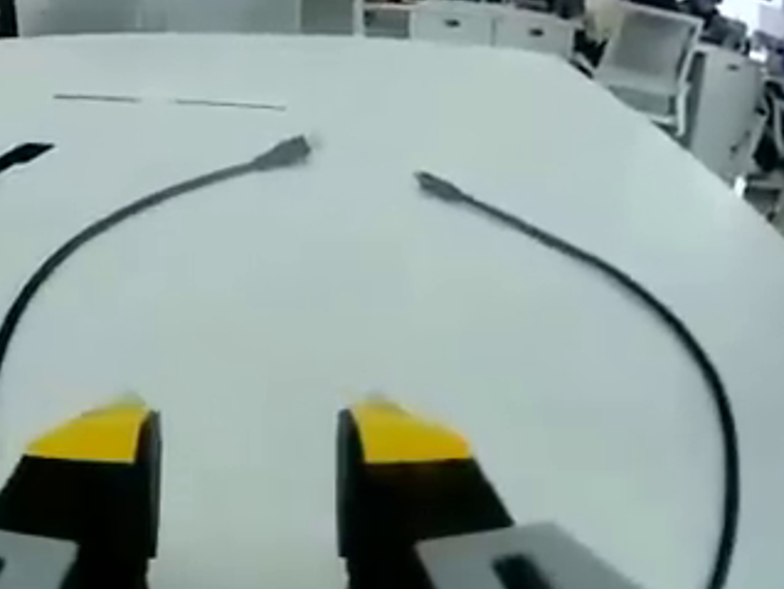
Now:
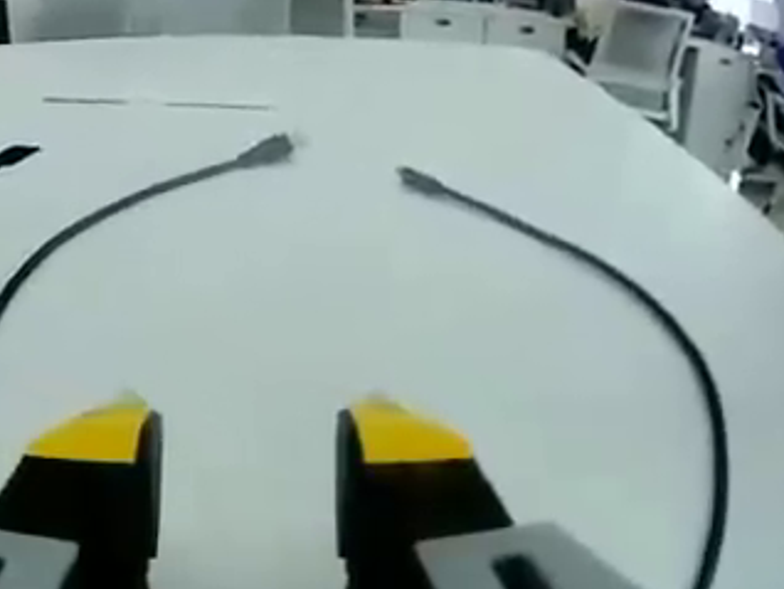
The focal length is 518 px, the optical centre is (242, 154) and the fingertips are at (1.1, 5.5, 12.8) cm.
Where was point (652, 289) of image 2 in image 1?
[662, 297]
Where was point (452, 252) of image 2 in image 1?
[463, 257]
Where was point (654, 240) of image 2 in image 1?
[661, 245]
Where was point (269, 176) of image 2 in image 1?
[285, 178]
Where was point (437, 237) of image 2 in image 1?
[450, 242]
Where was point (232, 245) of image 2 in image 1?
[251, 248]
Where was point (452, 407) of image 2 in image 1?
[453, 408]
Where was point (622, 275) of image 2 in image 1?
[635, 283]
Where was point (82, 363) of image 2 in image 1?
[104, 365]
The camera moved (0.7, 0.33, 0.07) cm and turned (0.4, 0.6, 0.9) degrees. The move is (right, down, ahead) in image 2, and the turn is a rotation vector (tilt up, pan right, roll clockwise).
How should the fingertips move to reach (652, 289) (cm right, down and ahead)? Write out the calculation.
In image 1: (662, 297)
Lens distortion: too large to triangulate
Depth ≈ 19.9 cm
Right of the camera ≈ 21.2 cm
Down from the camera ≈ 7.0 cm
From the fingertips = (right, down, depth) - fingertips = (21.2, 7.0, 19.9) - (1.1, 5.5, 12.8) = (20.1, 1.5, 7.1) cm
Would the fingertips close on that exact spot? no
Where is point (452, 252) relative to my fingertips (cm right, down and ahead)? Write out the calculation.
In image 1: (463, 257)
Lens distortion: too large to triangulate
Depth ≈ 25.7 cm
Right of the camera ≈ 11.2 cm
Down from the camera ≈ 5.2 cm
From the fingertips = (right, down, depth) - fingertips = (11.2, 5.2, 25.7) - (1.1, 5.5, 12.8) = (10.1, -0.3, 12.9) cm
Would the fingertips close on that exact spot? no
